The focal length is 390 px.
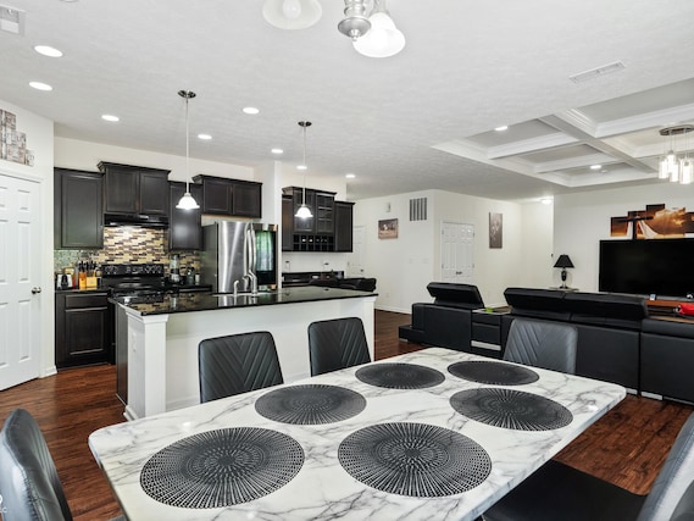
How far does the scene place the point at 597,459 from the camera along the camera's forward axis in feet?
8.61

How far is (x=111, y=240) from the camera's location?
17.8 feet

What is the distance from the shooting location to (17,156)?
4033 mm

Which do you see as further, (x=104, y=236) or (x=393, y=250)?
(x=393, y=250)

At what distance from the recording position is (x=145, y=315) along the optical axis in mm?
2839

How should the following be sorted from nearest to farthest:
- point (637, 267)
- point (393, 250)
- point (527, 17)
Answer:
point (527, 17), point (637, 267), point (393, 250)

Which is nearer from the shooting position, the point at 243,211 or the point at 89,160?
the point at 89,160

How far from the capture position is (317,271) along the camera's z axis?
782cm

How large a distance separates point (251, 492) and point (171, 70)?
3214 millimetres

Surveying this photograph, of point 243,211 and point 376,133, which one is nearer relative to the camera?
point 376,133

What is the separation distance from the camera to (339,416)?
1479 mm

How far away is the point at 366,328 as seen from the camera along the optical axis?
435 centimetres

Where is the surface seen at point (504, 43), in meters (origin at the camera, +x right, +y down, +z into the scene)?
(1.09, -1.50, 2.71)

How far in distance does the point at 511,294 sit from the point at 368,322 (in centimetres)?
161

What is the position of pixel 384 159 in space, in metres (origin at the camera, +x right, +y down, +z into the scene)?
(0.57, -1.52, 5.89)

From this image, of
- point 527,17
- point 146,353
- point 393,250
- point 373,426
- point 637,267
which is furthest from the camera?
point 393,250

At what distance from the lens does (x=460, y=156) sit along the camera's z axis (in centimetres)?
566

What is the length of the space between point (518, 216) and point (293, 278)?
22.4 ft

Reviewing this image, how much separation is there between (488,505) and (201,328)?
294cm

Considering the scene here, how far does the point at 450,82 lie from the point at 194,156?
13.4ft

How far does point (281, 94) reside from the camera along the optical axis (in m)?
3.60

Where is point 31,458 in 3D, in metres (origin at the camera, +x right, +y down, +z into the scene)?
(-0.68, 0.43, 0.85)

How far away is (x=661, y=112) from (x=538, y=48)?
271 centimetres
